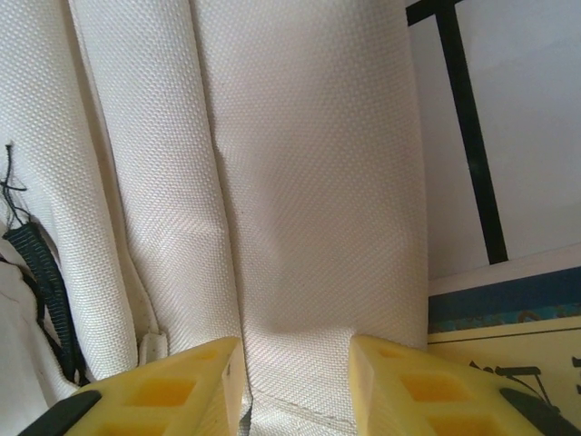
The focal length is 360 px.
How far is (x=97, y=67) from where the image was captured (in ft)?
0.33

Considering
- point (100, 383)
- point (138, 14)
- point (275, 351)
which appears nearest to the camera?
point (100, 383)

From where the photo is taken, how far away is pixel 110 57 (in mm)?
97

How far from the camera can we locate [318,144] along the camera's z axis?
86 millimetres

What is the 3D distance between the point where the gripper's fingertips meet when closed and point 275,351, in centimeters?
1.7

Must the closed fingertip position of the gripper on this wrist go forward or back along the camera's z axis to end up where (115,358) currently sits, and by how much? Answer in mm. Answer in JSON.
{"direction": "forward", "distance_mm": 22}

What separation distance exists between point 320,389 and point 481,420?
0.191 feet

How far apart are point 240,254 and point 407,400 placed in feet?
0.20

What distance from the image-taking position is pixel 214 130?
99mm

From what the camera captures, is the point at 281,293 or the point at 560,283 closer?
the point at 560,283

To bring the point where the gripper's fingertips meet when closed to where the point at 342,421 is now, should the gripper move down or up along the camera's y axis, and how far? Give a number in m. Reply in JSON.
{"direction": "down", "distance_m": 0.027}

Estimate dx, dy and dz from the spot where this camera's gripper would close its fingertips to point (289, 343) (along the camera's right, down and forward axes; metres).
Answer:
(-0.002, 0.002, 0.014)

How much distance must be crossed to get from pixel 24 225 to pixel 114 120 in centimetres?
5.7

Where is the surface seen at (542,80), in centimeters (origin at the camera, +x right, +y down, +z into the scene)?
(4.9, -2.7, 6.9)

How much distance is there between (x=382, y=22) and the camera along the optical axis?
7.5cm

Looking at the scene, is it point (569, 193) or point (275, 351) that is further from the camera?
point (275, 351)

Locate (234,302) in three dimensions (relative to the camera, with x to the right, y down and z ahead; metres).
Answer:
(-0.017, 0.025, 0.112)

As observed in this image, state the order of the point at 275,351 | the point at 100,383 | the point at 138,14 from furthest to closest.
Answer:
the point at 275,351, the point at 138,14, the point at 100,383

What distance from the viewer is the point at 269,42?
85mm

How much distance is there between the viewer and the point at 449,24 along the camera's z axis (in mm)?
75

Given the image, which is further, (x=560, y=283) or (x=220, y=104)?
(x=220, y=104)

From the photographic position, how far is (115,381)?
0.07 meters

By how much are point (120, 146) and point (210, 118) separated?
0.03 meters

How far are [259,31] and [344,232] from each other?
2.08 inches

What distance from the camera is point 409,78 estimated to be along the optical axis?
80 millimetres

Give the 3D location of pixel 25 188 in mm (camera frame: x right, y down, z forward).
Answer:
(-84, -11, 113)

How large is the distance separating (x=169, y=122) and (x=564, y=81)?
89 millimetres
